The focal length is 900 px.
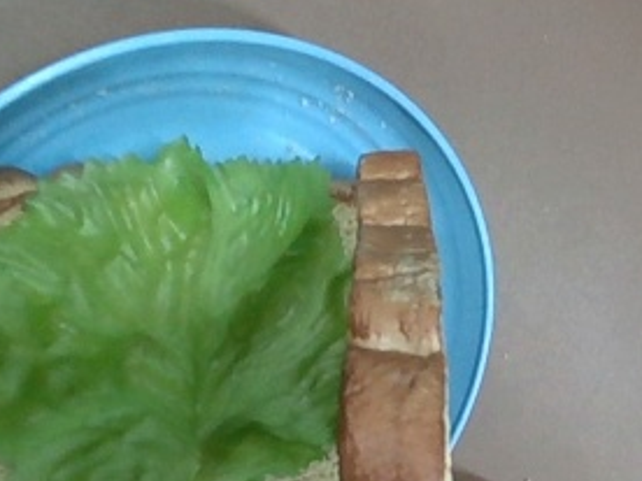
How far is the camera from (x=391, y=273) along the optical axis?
172 millimetres

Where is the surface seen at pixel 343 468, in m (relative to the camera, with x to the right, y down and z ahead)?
(0.004, 0.037, 0.149)

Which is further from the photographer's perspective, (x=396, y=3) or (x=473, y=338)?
(x=473, y=338)

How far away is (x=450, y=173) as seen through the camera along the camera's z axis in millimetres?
296

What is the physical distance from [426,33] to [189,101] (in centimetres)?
8.9

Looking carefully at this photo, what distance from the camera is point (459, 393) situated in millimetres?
325

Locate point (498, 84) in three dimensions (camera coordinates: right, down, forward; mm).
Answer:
(66, -57, 326)

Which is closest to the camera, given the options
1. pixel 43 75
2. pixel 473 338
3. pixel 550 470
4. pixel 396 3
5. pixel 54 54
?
pixel 43 75

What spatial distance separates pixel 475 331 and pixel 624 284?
10.1cm

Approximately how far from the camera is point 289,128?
28.6cm

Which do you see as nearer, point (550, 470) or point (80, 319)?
point (80, 319)

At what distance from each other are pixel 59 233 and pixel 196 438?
0.07 m

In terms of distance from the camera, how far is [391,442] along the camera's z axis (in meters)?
0.14

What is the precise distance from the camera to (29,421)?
9.52 inches

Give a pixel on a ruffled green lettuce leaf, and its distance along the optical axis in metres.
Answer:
[147,338], 0.247 metres

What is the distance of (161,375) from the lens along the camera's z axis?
9.82 inches

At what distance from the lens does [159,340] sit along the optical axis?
24.8cm

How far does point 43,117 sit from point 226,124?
52mm
